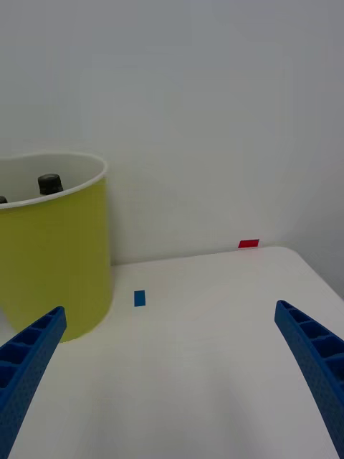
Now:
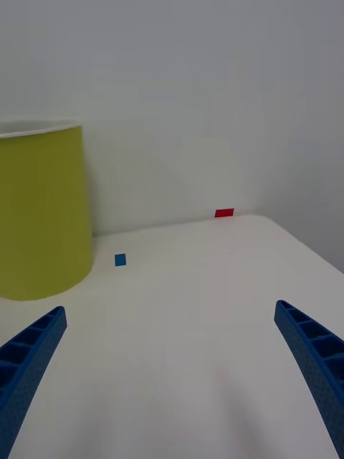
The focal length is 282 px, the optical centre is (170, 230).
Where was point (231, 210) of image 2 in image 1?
[256, 241]
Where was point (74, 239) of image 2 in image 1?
[95, 285]
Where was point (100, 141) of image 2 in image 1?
[124, 174]
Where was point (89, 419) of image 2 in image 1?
out of view
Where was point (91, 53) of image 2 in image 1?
[118, 87]
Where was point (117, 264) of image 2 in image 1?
[136, 304]
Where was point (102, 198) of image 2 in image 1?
[123, 228]
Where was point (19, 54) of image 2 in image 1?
[45, 90]
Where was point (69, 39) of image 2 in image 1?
[95, 74]
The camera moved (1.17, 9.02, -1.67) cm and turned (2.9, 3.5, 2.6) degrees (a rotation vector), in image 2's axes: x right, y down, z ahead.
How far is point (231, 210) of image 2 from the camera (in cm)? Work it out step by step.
Same point in image 1: (256, 241)
Lens distortion: small
Corrected for the turn = (256, 241) rotated by (-2.9, -3.5, -2.6) degrees = (238, 252)
Shift in y = 252 - 210 = 42 px
Pixels from centre = 252 - 230 = 22 px
Depth = (focal length * move down - pixels from centre * move ahead) / shift = (282 * 9.02 - 22 * (-1.67)) / 42 = (2543.64 - (-36.74)) / 42 = 2580.38 / 42 = 61.4 cm
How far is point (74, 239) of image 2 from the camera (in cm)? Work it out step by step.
Same point in image 1: (95, 285)
Lens distortion: small
Corrected for the turn = (95, 285) rotated by (-2.9, -3.5, -2.6) degrees = (78, 305)
Shift in y = 305 - 239 = 66 px
Pixels from centre = 305 - 230 = 75 px
Depth = (focal length * move down - pixels from centre * move ahead) / shift = (282 * 9.02 - 75 * (-1.67)) / 66 = (2543.64 - (-125.25)) / 66 = 2668.89 / 66 = 40.4 cm
